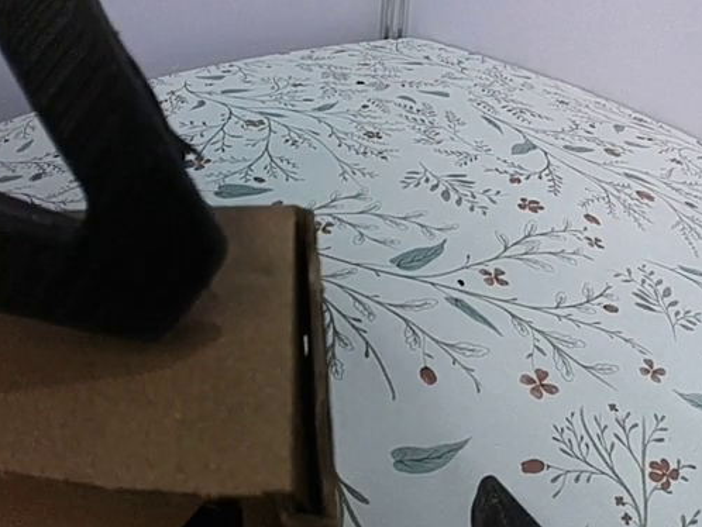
measured depth of the box near (x=109, y=385) = 4.8 cm
nearer to lens (the surface at (x=396, y=61) / the surface at (x=120, y=250)) = the surface at (x=120, y=250)
more distant of the surface at (x=699, y=371) / the surface at (x=581, y=161) = the surface at (x=581, y=161)
farther object (the surface at (x=525, y=210) | the surface at (x=393, y=96)) = the surface at (x=393, y=96)
camera-to-surface at (x=582, y=64) distance = 50.1 cm
